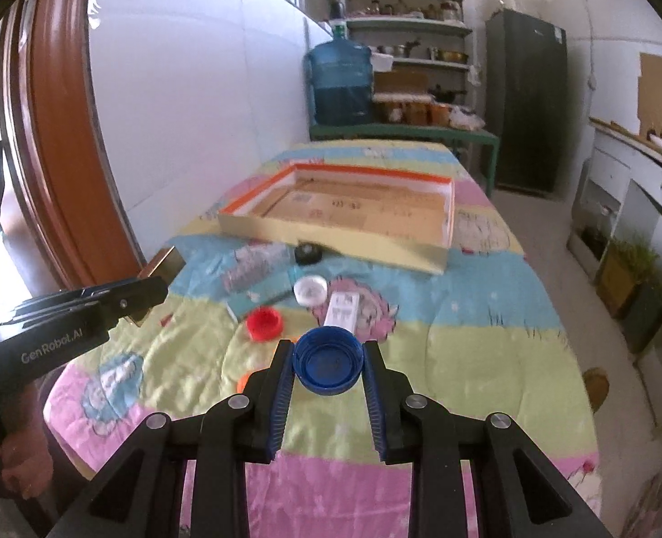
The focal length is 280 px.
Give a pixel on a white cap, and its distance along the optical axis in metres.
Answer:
(311, 290), 0.264 metres

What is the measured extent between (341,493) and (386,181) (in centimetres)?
45.5

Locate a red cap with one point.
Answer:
(265, 324)

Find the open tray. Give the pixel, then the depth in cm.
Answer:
(335,237), 30.4 cm

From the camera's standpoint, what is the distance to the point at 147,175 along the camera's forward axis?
32.4cm

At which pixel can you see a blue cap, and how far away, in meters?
[329, 361], 0.114 meters

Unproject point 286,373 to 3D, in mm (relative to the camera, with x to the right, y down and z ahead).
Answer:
(-16, 38, 96)

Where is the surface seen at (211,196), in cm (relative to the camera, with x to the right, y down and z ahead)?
(-22.7, -14.0, 48.7)

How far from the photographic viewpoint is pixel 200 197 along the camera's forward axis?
45.5 centimetres

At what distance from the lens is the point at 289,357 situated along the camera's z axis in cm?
10.1

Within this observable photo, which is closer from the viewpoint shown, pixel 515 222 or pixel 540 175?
pixel 515 222

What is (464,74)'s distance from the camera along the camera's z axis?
164.0 cm

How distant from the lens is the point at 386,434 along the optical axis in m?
0.062

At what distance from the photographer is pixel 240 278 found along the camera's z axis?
0.894 ft

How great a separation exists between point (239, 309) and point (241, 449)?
0.194 m

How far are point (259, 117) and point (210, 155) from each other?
0.834ft

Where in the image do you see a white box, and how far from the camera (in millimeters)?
[343,312], 229 millimeters

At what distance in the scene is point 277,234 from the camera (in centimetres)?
33.7

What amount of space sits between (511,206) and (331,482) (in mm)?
1999

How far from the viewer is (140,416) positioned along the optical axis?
0.160 m

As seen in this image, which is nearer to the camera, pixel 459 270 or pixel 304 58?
pixel 459 270

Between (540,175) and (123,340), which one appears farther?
(540,175)
